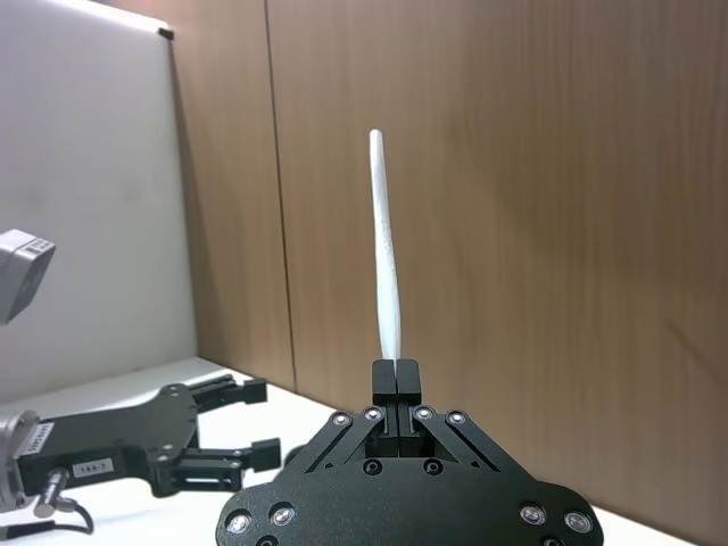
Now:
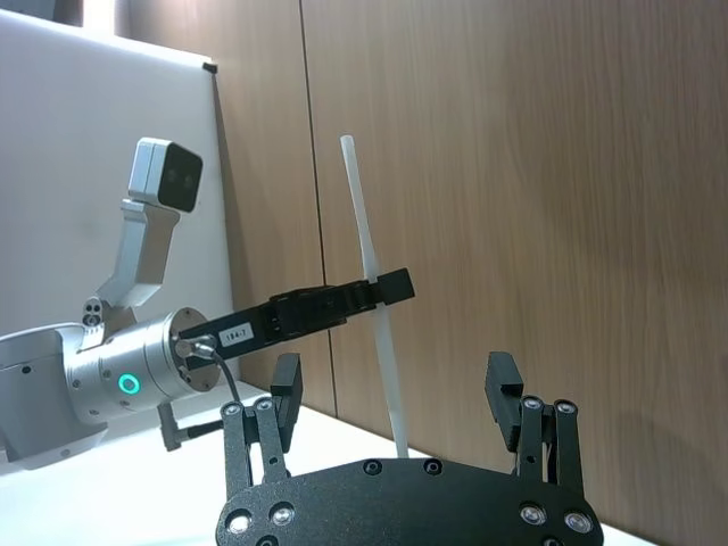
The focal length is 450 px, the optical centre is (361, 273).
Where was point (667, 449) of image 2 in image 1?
[595, 420]
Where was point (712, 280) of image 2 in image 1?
[640, 271]
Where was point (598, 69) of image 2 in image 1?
[551, 68]
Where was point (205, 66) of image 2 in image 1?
[160, 31]
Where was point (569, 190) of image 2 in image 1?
[520, 182]
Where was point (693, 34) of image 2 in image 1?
[635, 43]
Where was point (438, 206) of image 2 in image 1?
[398, 190]
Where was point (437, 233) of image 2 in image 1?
[396, 217]
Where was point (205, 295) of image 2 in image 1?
[162, 270]
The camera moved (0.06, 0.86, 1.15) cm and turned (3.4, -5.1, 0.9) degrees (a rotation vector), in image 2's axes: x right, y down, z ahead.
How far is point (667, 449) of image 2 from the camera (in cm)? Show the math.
Match in image 1: (595, 420)
Lens distortion: small
Corrected for the turn = (595, 420) rotated by (-3.4, 5.1, -0.9) degrees = (657, 455)
Shift in x = 657 − 667 = -10 px
Pixels from centre = 657 − 361 = 296 px
Depth = (focal length × move right − pixels from centre × move ahead) ÷ shift = (450 × 0.06 − 296 × 1.15) ÷ (-10) = (27 − 340.4) ÷ (-10) = -313.4 ÷ (-10) = 31.3 cm
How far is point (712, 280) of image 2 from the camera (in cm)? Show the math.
Match in image 1: (640, 271)
Lens distortion: small
Corrected for the turn = (640, 271) rotated by (-3.4, 5.1, -0.9) degrees = (699, 293)
Shift in x = 699 − 712 = -13 px
Pixels from centre = 699 − 361 = 338 px
Depth = (focal length × move right − pixels from centre × move ahead) ÷ shift = (450 × 0.06 − 338 × 1.15) ÷ (-13) = (27 − 388.7) ÷ (-13) = -361.7 ÷ (-13) = 27.8 cm
